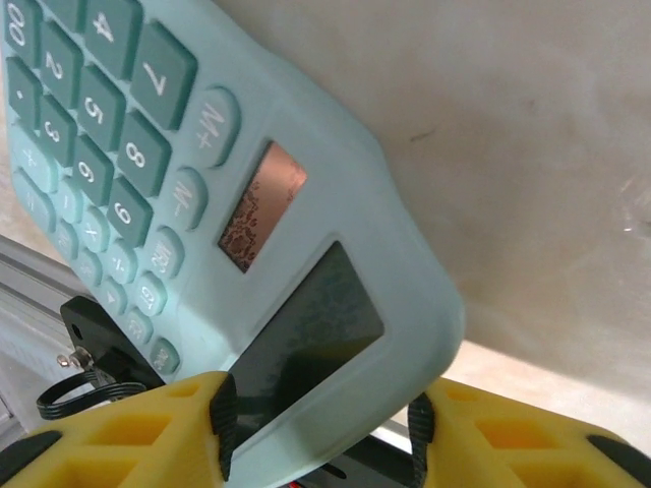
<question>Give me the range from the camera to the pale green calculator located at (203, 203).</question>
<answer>3.7 inches</answer>
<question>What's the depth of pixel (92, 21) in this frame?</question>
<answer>3.7 inches</answer>
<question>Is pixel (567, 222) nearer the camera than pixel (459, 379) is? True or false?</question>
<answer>true</answer>
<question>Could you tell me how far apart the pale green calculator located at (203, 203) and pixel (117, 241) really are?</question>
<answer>1.7 inches</answer>
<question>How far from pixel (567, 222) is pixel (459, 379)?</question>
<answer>2.2 inches</answer>
